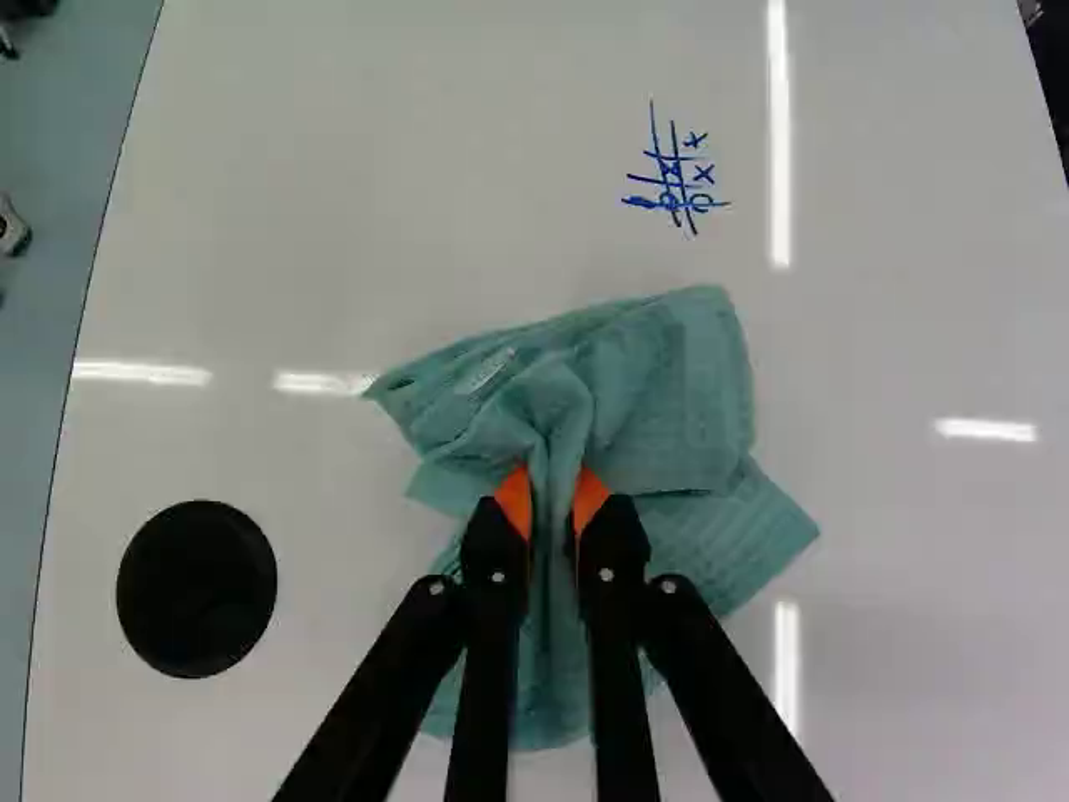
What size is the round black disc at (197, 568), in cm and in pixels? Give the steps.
True size ≈ 9.1 cm
Edges: (197, 502), (197, 677)
Apparent size = 677 − 502 = 175 px
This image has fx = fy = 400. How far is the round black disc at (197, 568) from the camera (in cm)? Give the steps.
Distance from the camera = focal length × true size ÷ apparent size = 400 × 9.1 ÷ 175 = 20.8 cm
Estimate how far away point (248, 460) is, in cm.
21.8
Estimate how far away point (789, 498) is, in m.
0.208
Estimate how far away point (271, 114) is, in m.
0.246
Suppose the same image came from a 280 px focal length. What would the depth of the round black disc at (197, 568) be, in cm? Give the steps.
Distance from the camera = focal length × true size ÷ apparent size = 280 × 9.1 ÷ 175 = 14.6 cm
